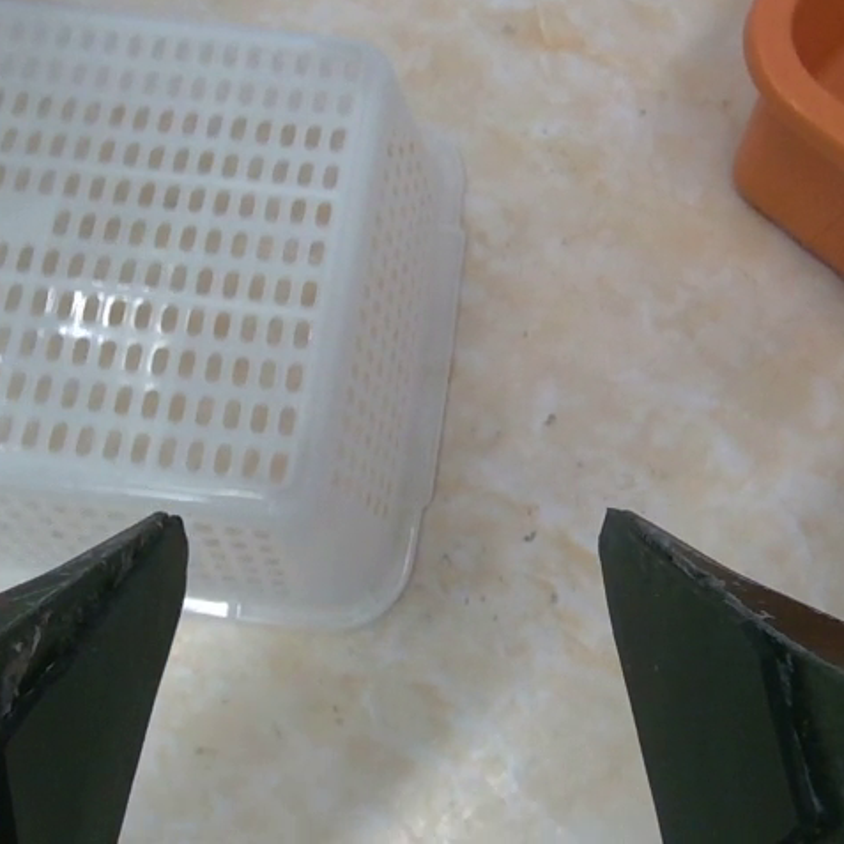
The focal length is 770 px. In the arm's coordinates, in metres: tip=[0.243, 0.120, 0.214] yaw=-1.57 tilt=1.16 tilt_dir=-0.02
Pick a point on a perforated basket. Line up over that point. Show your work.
Perforated basket: pixel (66, 241)
Where the gripper would land: (384, 598)
Error right in the image ≈ -0.117 m
Error up in the image ≈ 0.119 m
Image right, in the arm's axes = (cos(yaw), sin(yaw)) = (cos(-1.57), sin(-1.57)) = (0.001, -1.000)
Image up, in the arm's axes = (-sin(yaw), cos(yaw)) = (1.000, 0.001)
Move = error right × image right + error up × image up = -0.117 × (0.001, -1.000) + 0.119 × (1.000, 0.001) = (0.119, 0.117) m
New position = tip + move = (0.243, 0.120) + (0.119, 0.117) = (0.362, 0.237) m
Distance to move = √(0.119² + 0.117²) = 0.167 m
Lined up already (within 0.02 m)? 0.167 ≥ 0.02, so no
